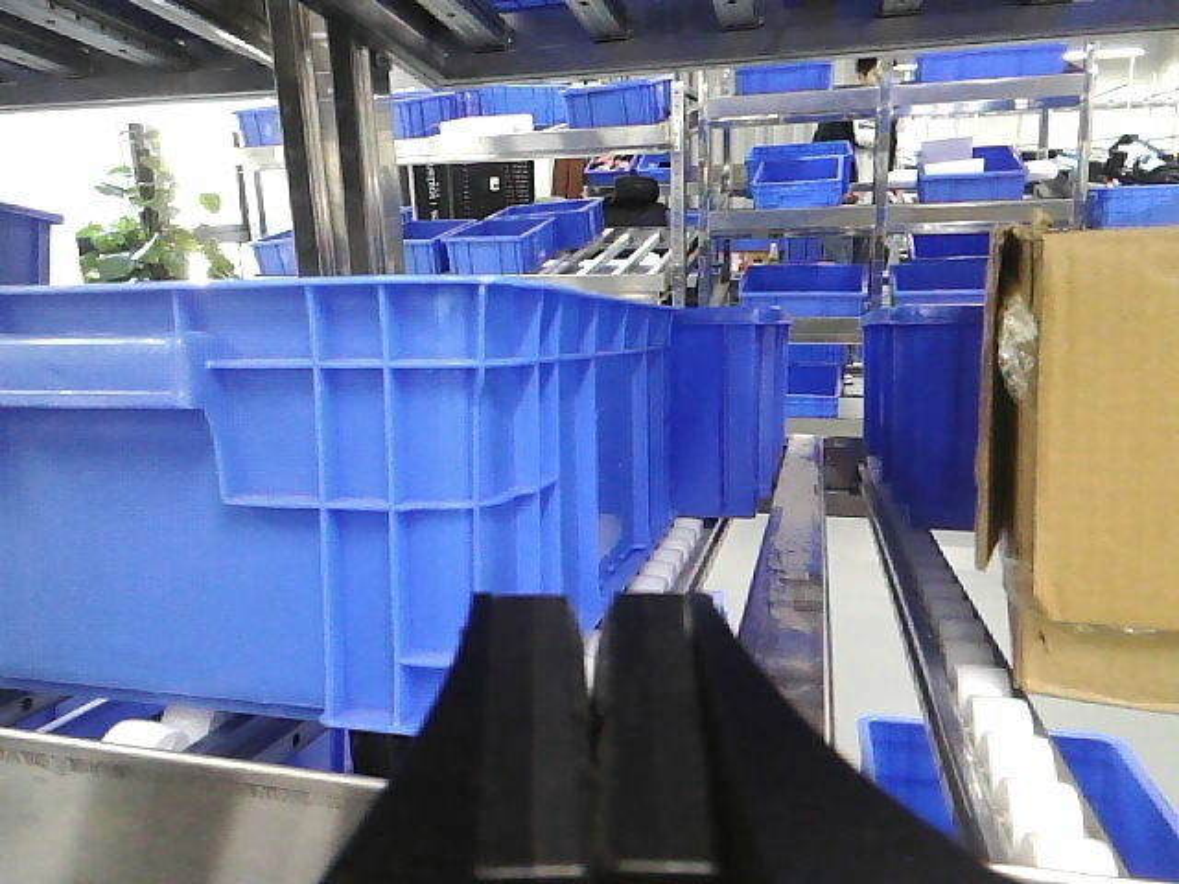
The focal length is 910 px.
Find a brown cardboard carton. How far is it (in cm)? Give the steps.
Location: (1087, 444)
Edges: (1077, 231), (1077, 698)
Size in pixels = 698 − 231 = 467 px
Real size ≈ 19.9 cm
Depth = focal length × real size / size in pixels = 910 × 19.9 / 467 = 38.8 cm
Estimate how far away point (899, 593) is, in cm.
58.7
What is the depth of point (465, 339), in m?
0.325
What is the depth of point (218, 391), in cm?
34.2
